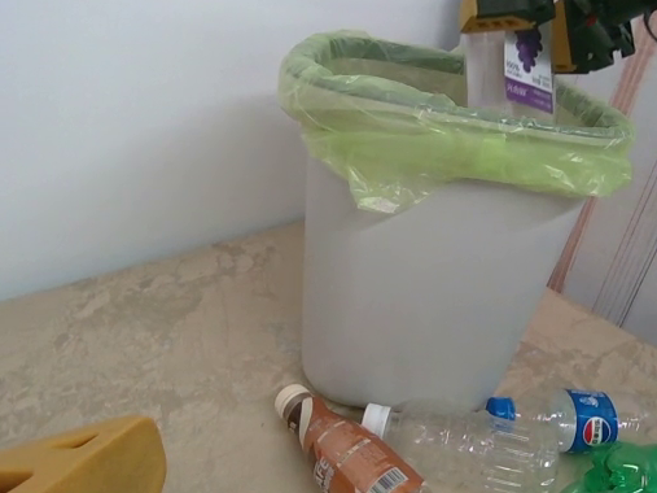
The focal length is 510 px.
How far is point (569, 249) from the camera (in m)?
0.787
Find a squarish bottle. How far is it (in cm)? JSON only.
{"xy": [585, 419], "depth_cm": 45.2}
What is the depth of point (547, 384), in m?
0.562
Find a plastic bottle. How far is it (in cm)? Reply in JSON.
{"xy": [375, 491], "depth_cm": 34.9}
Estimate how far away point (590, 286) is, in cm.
77.7
